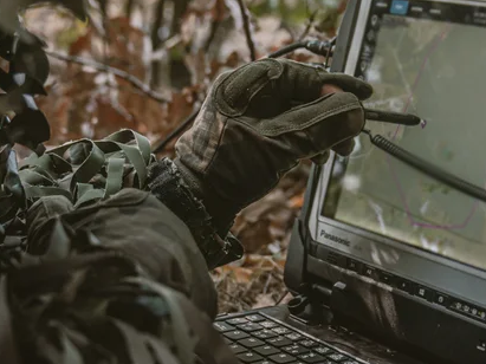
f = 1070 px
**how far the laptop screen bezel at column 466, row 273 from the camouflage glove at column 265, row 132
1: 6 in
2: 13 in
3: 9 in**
1

